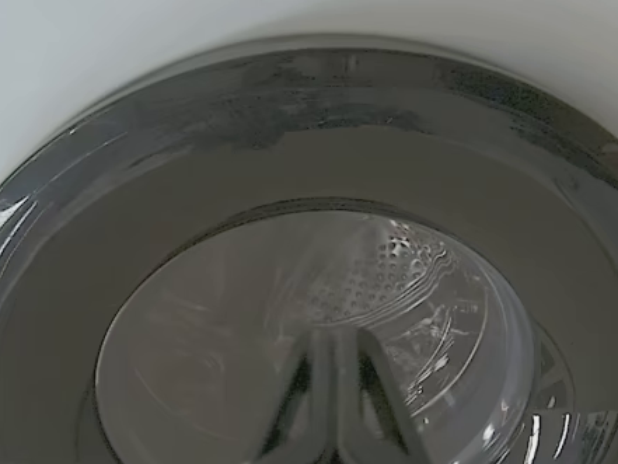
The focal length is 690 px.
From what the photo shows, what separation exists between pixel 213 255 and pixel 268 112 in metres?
0.147

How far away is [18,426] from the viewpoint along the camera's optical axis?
0.458 metres

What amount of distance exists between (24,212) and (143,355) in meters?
0.149

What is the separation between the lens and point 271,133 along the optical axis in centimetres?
35.9

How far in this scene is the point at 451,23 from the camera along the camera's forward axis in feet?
1.235

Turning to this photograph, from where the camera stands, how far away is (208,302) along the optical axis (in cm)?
49.1

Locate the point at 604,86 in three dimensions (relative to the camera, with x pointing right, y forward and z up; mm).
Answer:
(171, 400, 84)

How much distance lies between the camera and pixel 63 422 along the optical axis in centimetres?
46.2

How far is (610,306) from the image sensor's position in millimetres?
434

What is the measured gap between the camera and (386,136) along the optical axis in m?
0.363

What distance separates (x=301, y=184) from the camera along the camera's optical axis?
37.9cm

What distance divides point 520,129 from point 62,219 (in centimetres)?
25.3

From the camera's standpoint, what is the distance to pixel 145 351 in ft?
1.603

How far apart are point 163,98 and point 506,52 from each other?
18.9 cm

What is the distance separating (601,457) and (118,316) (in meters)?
0.371

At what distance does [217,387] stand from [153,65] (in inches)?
10.28

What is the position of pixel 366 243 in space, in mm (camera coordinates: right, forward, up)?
(40, 483, -8)

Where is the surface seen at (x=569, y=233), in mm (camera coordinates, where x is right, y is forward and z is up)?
(154, 403, -1)
